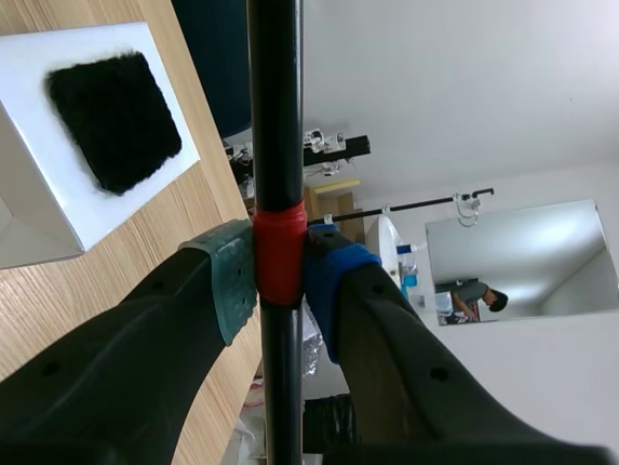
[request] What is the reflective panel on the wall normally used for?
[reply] It is a mirror, normally used for seeing your own reflection.
[request] The point at (435, 239) is how far from the fur at (112, 120)? Use a full sentence.
[reply] The real-world distance between the fur at (112, 120) and the point at (435, 239) is approximately 7.8 feet.
[request] Checking: how far is the point at (443, 18) from my camera right now? Use a full sentence.
[reply] The picture puts the point at (443, 18) at a depth of 4.6 feet.
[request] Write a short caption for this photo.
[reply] A gripper holds a black rod with a red band above a wooden surface in a white-walled room.
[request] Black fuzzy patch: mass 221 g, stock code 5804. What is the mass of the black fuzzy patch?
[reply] 221 g
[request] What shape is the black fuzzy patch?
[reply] Roughly square
